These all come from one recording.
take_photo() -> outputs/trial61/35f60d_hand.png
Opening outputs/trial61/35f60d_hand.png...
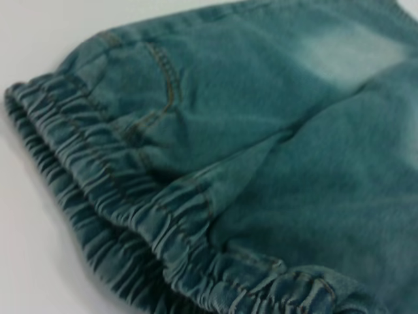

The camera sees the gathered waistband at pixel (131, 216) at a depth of 0.204 meters.
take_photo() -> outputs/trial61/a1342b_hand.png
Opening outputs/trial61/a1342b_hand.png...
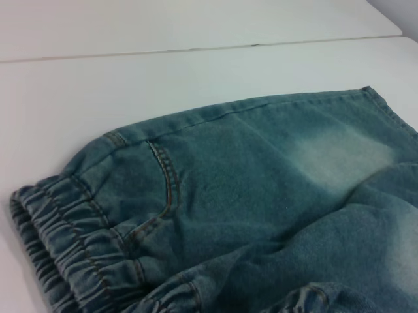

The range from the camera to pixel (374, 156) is 0.449 meters.
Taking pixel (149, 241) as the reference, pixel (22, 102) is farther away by 0.062 meters.
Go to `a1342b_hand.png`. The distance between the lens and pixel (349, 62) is 0.618 meters.
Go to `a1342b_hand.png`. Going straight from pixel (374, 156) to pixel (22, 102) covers 0.362 meters.
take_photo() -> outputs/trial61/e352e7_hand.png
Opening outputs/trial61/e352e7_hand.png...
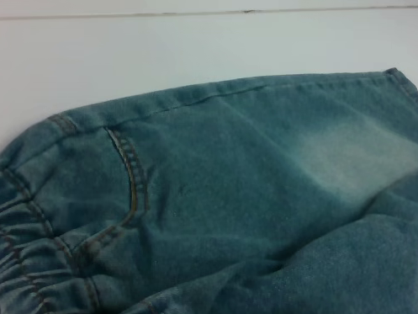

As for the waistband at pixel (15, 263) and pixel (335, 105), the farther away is pixel (335, 105).
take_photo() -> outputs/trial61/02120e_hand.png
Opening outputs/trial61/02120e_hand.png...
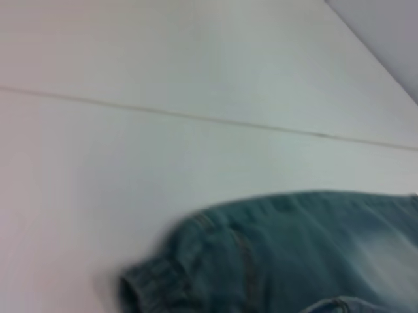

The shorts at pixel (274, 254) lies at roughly 0.337 meters from the camera.
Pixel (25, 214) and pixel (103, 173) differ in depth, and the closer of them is pixel (25, 214).
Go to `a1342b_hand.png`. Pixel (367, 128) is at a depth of 0.492 meters.
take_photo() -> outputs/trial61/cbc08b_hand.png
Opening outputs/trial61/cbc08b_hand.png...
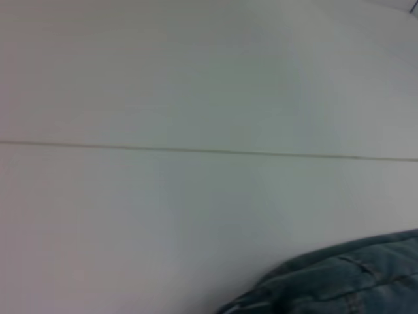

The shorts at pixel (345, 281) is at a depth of 0.276 meters.
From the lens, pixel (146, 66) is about 0.447 meters away.
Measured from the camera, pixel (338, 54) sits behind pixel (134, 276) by 0.406 meters.
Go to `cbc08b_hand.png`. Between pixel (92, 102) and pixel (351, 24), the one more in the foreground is pixel (92, 102).
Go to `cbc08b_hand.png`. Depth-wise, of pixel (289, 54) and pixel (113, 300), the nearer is pixel (113, 300).
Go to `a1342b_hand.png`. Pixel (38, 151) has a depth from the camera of 0.293 meters.
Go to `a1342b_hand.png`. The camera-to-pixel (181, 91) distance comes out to 0.405 meters.
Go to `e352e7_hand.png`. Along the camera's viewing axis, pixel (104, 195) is 0.271 meters out.
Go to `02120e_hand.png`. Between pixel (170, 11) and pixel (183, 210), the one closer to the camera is pixel (183, 210).
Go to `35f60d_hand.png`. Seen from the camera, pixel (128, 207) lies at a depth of 0.211 meters.
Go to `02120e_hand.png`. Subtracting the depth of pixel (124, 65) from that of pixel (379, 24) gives 0.598 meters.
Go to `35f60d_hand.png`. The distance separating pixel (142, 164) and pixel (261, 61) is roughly 0.158 meters.
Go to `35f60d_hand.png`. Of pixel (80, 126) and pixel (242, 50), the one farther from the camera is pixel (242, 50).
